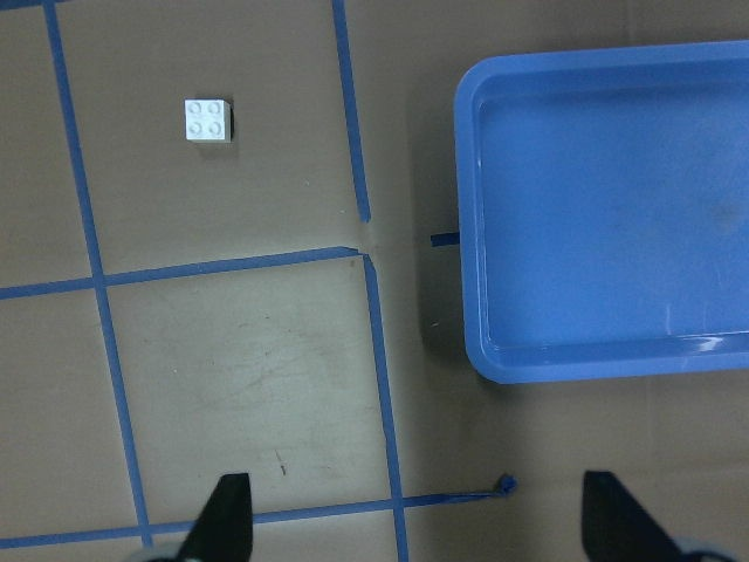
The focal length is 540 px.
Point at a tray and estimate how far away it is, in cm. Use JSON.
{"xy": [607, 223], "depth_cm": 47.0}
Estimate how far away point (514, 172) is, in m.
0.466
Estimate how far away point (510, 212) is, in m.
0.470
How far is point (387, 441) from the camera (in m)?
0.501
